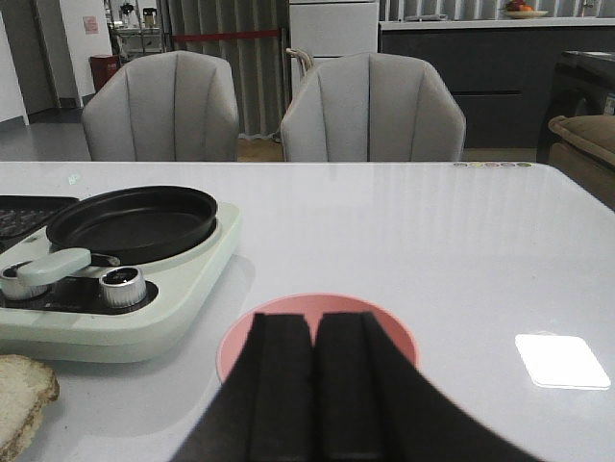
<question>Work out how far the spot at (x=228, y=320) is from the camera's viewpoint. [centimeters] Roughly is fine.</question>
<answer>Somewhere near 45 centimeters.</answer>
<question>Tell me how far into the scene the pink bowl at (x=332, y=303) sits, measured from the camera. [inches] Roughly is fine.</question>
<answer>About 15 inches.</answer>
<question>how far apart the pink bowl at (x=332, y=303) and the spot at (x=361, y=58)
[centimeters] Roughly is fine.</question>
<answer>Looks like 113 centimeters.</answer>
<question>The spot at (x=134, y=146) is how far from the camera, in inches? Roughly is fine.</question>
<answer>Estimated at 61 inches.</answer>
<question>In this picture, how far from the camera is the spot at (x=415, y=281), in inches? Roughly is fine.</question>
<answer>Estimated at 20 inches.</answer>
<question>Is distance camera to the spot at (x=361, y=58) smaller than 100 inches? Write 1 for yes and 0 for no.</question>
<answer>1</answer>
